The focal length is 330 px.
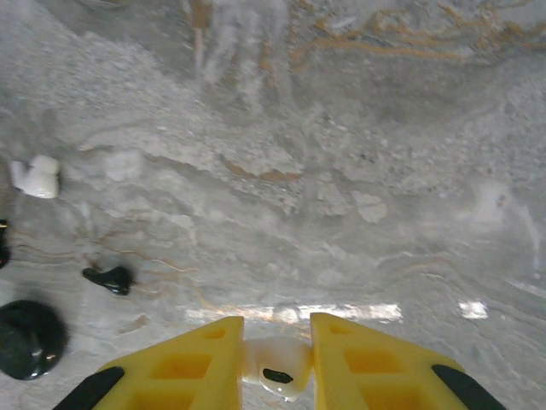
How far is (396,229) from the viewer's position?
14.4 centimetres

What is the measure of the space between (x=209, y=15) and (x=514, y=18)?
0.119 meters

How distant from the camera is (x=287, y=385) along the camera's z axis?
9.0 cm

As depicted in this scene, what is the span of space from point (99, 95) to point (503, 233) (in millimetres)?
196

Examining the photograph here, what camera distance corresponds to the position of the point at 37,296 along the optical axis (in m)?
0.208

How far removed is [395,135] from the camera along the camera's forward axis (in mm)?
136

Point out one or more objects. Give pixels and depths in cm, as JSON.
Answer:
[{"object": "white earbud", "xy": [277, 369], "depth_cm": 8.9}, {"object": "marble table", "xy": [358, 171], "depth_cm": 14.3}]

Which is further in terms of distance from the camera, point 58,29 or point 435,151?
point 58,29

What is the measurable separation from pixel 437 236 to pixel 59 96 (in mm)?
198

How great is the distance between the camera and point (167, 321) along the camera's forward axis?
0.186m

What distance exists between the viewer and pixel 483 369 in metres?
0.147

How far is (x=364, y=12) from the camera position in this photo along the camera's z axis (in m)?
0.130

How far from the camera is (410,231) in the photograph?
0.143 m

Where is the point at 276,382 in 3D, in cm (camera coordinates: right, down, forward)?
(0.1, 4.7, 8.9)

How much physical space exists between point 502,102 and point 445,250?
0.062 meters

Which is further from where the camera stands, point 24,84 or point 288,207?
point 24,84

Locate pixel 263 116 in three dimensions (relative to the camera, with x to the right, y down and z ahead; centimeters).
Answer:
(-0.5, -4.0, 14.9)

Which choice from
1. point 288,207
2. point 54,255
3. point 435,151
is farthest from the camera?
point 54,255
